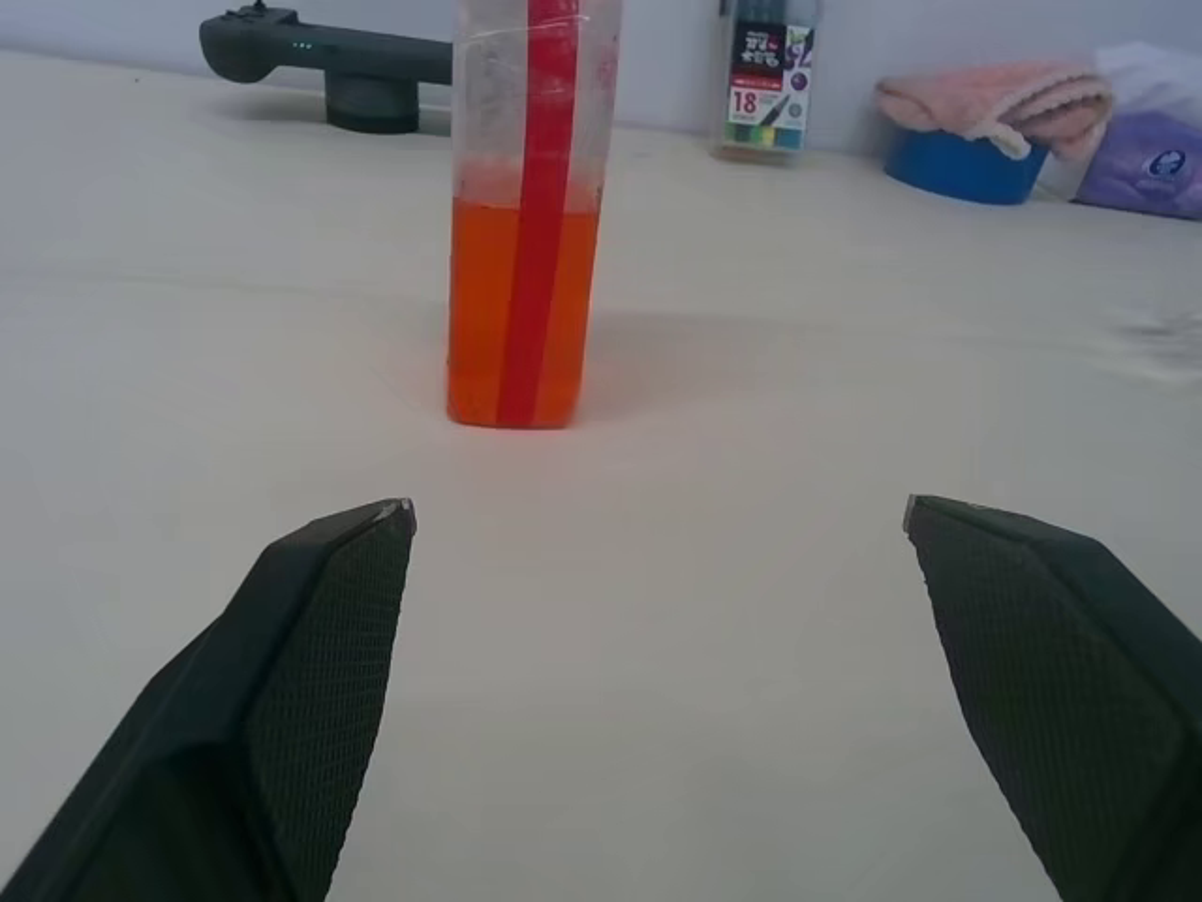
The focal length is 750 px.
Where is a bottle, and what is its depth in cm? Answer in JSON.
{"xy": [536, 61], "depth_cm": 18.7}
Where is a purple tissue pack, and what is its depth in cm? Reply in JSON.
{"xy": [1146, 170], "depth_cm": 63.2}
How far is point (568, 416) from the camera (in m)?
0.237
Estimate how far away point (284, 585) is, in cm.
7.1
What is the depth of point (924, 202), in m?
0.578
